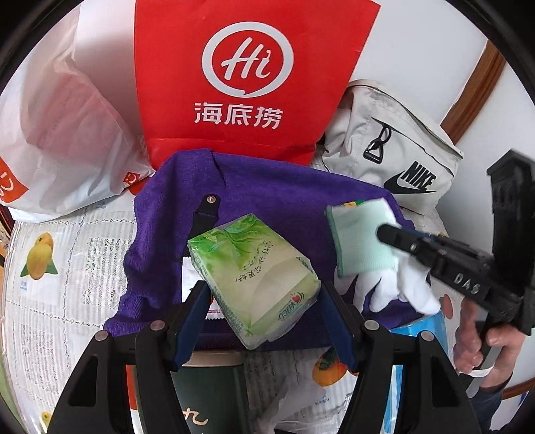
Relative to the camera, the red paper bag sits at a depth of 15.8 centimetres.
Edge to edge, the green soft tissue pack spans 5.5 centimetres.
